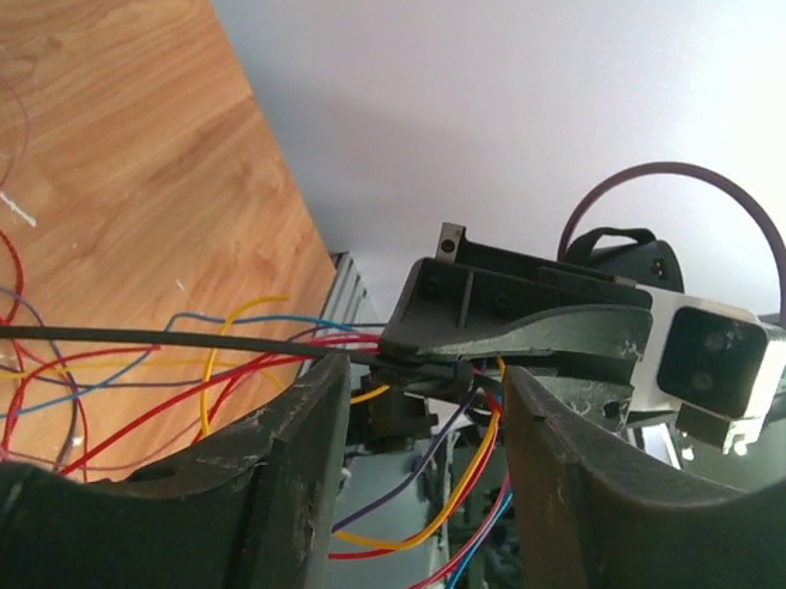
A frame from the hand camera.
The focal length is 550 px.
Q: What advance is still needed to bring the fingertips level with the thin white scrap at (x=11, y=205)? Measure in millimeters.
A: 167mm.
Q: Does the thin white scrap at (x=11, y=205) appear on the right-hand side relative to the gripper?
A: No.
